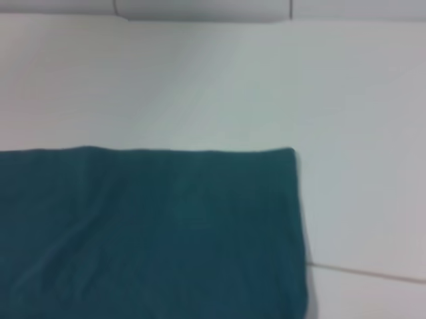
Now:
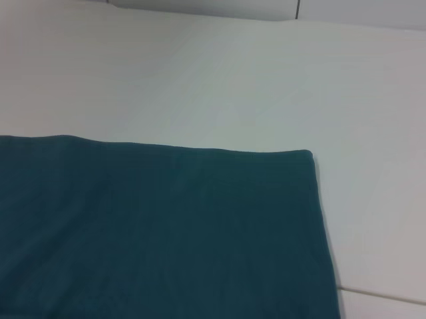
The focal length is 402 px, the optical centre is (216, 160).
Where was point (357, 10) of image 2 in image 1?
[346, 7]
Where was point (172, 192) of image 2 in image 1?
[175, 191]
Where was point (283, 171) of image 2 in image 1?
[269, 167]
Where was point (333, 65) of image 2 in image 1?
[321, 63]
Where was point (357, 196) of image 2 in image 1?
[332, 186]
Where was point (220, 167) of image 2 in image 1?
[216, 166]
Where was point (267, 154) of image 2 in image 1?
[256, 153]
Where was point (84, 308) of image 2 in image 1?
[107, 288]
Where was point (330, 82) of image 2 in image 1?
[317, 81]
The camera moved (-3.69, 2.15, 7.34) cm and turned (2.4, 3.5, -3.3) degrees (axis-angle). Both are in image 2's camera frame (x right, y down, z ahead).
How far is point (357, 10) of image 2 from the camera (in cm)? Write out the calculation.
In image 1: (346, 7)
Lens distortion: small
Without the rotation = (346, 7) rotated by (-2.4, -3.5, 3.3) degrees = (326, 35)
Shift in x = 326 − 357 = -31 px
Pixels from centre = 326 − 216 = 110 px
Depth = (focal length × move right − pixels from centre × move ahead) ÷ shift = (402 × (-3.69) − 110 × 7.34) ÷ (-31) = (-1483.38 − 807.4) ÷ (-31) = -2290.78 ÷ (-31) = 73.9 cm
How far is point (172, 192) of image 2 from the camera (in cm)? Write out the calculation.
In image 1: (175, 191)
Lens distortion: small
Without the rotation = (175, 191) rotated by (-2.4, -3.5, 3.3) degrees = (148, 205)
Shift in x = 148 − 172 = -24 px
Pixels from centre = 148 − 216 = -68 px
Depth = (focal length × move right − pixels from centre × move ahead) ÷ shift = (402 × (-3.69) − (-68) × 7.34) ÷ (-24) = (-1483.38 − (-499.12)) ÷ (-24) = -984.26 ÷ (-24) = 41.0 cm
